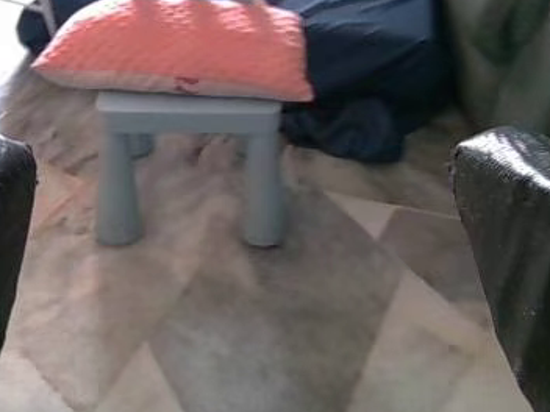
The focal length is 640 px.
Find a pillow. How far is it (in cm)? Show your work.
Position in the image: (133, 42)
Edges: (55, 37), (305, 53)
Apparent size = sqrt((305 - 55)^2 + (53 - 37)^2) = 251 px
Physical size ≈ 40.6 cm
Depth = focal length * physical size / apparent size = 640 * 40.6 / 251 = 103.5 cm
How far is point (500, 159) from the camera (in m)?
0.089
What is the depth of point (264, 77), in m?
0.966
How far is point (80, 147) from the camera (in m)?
1.350
